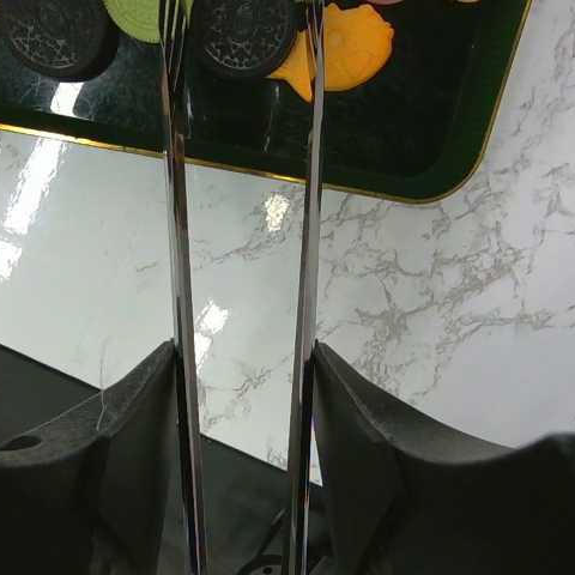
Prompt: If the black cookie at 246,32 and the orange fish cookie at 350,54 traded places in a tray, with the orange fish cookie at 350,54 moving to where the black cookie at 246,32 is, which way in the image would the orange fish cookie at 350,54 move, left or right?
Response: left

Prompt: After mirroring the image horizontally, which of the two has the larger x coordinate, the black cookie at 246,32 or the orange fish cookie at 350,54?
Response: the black cookie

